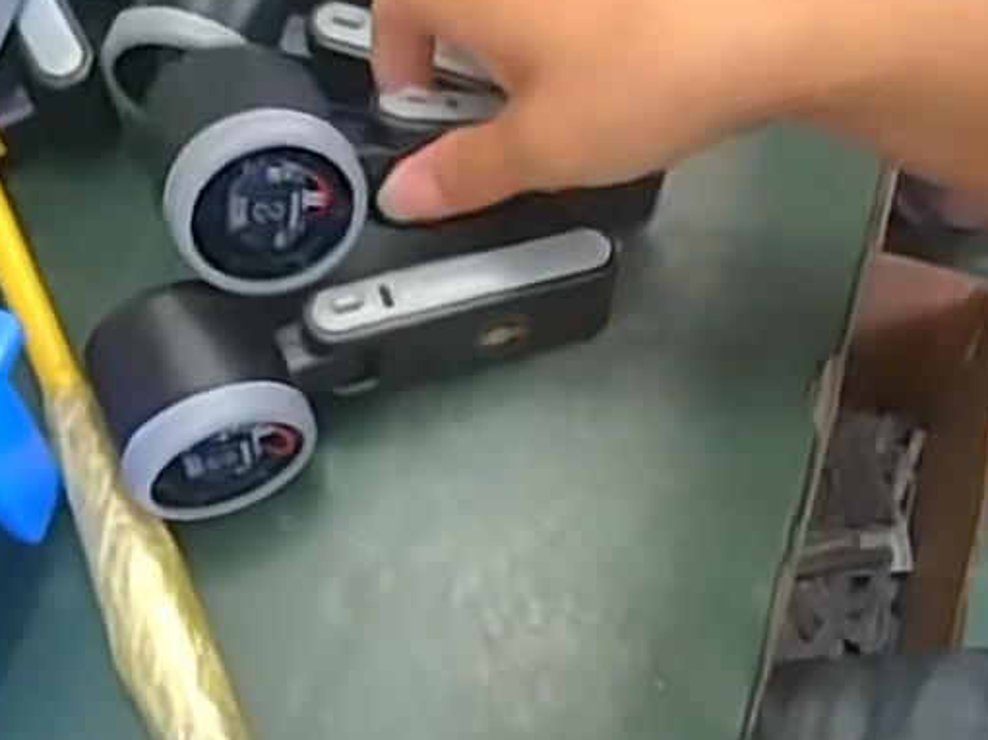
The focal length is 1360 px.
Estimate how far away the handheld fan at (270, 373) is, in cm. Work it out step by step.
Edge pixels: (106, 431), (620, 258)
True span ~ 17.1 cm
Apparent span = sqrt((620 - 106)**2 + (431 - 258)**2) = 542 px
Distance = focal length * true span / apparent span = 1360 * 17.1 / 542 = 42.9 cm
